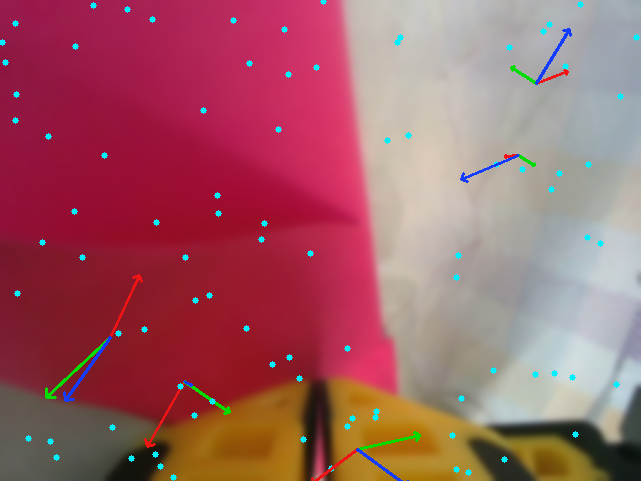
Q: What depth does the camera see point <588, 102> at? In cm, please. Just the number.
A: 16.2
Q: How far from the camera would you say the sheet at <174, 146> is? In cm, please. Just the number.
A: 5.6
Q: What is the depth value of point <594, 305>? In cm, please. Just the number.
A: 30.6
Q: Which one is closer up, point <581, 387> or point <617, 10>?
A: point <617, 10>
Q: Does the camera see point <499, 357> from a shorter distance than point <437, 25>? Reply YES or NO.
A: NO
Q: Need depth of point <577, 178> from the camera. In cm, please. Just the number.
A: 18.3
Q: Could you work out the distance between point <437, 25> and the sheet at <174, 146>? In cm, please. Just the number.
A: 6.3
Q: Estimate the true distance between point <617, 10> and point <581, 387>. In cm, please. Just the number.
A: 35.5
